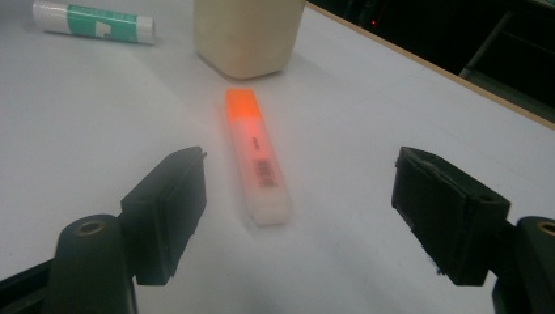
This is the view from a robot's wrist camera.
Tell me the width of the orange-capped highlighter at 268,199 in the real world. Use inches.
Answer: 0.9 in
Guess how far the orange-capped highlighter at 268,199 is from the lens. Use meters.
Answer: 0.156 m
